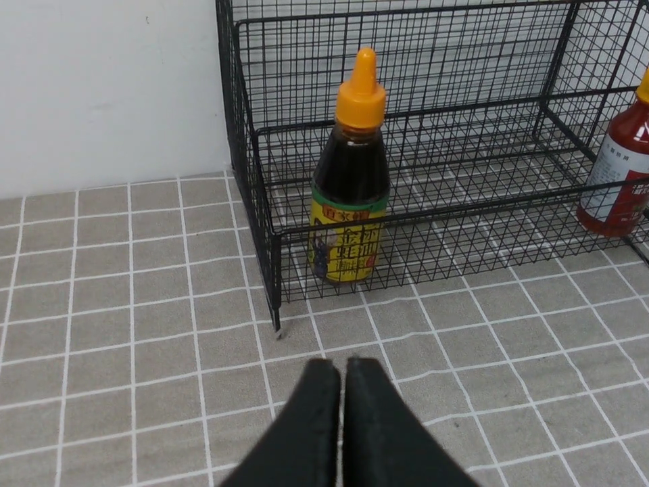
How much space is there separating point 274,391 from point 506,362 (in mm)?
185

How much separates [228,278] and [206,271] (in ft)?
0.07

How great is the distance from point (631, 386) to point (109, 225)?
1.546ft

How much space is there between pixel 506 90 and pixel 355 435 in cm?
65.2

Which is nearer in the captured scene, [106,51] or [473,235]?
[106,51]

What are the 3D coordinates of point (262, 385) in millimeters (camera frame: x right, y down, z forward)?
(-46, 107, 458)

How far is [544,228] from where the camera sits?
605mm

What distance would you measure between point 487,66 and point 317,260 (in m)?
0.33

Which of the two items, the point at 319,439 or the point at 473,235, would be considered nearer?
the point at 319,439

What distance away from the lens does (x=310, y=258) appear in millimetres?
479

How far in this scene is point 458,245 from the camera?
1.902 feet

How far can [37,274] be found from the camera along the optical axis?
529 mm

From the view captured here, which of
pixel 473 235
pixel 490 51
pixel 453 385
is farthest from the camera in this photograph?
pixel 490 51

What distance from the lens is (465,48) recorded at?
24.91 inches

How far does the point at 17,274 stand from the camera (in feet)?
1.74

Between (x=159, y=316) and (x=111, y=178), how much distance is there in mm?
190

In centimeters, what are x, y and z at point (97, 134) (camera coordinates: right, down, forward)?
(-21.5, -10.3, 58.5)

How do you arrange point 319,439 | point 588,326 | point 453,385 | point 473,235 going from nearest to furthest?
point 319,439 → point 453,385 → point 588,326 → point 473,235

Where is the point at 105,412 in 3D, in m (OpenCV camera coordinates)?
(-0.156, 0.121, 0.437)

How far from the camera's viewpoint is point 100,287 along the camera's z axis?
20.56 inches

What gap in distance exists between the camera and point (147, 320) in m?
0.50

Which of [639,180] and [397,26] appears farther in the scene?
[397,26]

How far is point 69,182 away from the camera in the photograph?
2.008 ft
